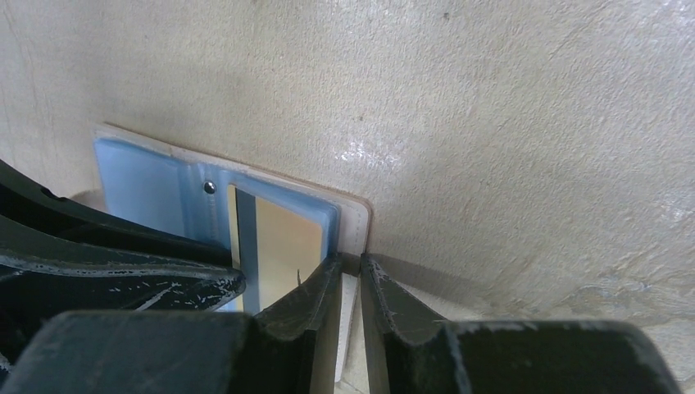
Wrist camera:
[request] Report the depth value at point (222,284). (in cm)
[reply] 16.1 centimetres
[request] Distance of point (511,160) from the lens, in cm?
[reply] 11.2 centimetres
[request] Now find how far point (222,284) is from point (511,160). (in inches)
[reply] 5.1 inches
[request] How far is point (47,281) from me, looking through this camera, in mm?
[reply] 114 millimetres
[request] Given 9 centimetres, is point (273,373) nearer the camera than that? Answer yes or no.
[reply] yes
